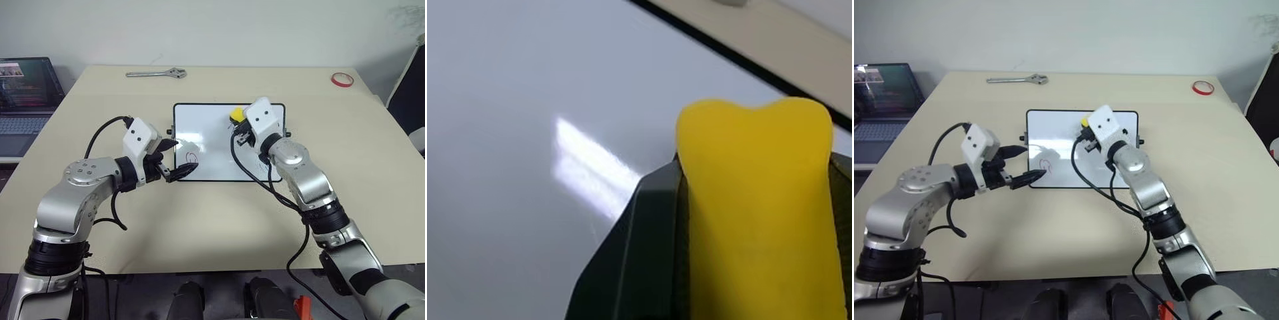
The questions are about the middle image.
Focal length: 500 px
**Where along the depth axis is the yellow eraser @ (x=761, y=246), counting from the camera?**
3.4 inches

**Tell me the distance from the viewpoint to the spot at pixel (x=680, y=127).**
4.1 inches

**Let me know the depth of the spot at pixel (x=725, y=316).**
3.3 inches

